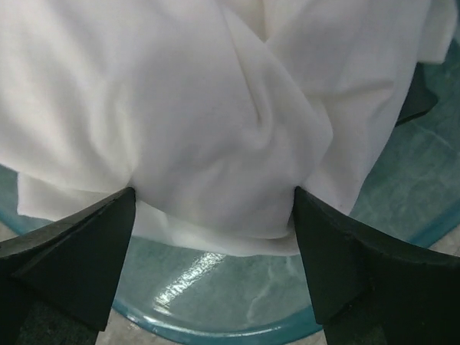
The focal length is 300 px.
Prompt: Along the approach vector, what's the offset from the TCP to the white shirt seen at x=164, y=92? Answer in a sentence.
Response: It's 1.9 centimeters.

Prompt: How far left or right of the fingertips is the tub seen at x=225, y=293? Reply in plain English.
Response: Roughly 0.7 centimeters to the right for the tub seen at x=225, y=293.

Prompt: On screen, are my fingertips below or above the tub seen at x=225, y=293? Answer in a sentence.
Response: In the shot, the fingertips are above the tub seen at x=225, y=293.

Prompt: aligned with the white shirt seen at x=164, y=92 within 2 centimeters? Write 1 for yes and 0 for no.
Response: 0

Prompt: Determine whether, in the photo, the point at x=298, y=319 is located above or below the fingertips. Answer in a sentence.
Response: In the photo, the point at x=298, y=319 is below the fingertips.

